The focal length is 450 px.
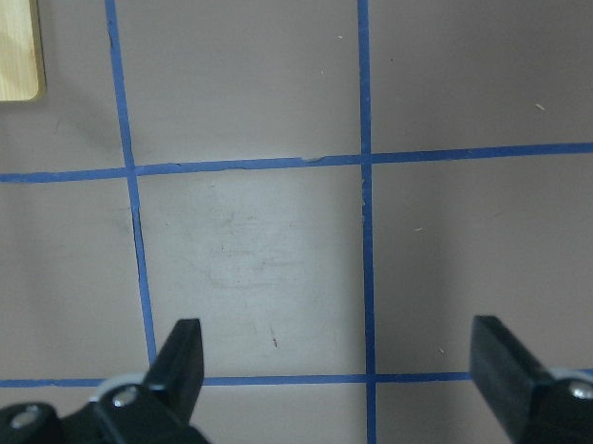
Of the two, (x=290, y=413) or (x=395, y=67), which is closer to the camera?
(x=395, y=67)

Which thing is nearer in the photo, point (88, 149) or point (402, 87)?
point (402, 87)

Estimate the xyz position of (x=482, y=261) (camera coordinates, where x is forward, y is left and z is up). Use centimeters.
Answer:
(45.1, -18.8, -4.0)

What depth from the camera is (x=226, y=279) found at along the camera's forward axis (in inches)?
18.65

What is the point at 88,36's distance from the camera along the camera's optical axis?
1.423 feet

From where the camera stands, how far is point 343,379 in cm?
48.7

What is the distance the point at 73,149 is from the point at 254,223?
19.8 cm

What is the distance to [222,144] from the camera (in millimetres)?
446

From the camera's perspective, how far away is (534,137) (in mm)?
424

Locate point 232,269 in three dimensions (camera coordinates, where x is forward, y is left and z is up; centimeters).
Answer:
(47.1, 6.7, -5.0)

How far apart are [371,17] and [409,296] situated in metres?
0.28

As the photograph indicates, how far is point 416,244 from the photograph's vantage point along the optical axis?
45.2 cm

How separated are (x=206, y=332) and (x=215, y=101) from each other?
0.797 feet

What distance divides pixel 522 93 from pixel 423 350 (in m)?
0.28

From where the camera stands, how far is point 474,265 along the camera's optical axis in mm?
453

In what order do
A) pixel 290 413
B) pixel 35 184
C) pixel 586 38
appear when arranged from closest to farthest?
pixel 586 38
pixel 35 184
pixel 290 413

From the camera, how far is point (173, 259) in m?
0.47

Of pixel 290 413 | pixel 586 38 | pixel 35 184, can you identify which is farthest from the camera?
pixel 290 413

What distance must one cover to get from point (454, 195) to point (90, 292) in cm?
39.5

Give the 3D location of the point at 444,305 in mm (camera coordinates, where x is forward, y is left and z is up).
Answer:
(463, -153, -87)

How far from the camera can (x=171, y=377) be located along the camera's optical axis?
0.372ft

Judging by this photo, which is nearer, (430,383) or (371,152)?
(371,152)

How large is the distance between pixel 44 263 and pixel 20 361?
4.84 inches
